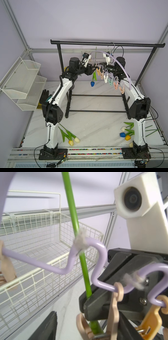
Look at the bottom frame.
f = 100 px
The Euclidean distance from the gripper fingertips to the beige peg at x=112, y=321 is 0.027 m.
